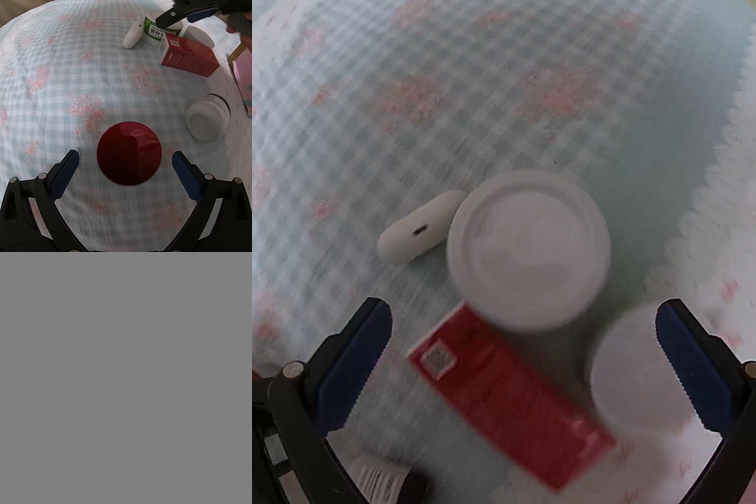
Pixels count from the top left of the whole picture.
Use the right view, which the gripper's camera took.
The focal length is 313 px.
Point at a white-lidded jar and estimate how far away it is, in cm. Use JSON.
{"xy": [529, 258], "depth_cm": 12.4}
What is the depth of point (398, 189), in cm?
18.0
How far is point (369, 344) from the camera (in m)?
0.084
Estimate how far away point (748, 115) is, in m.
0.189
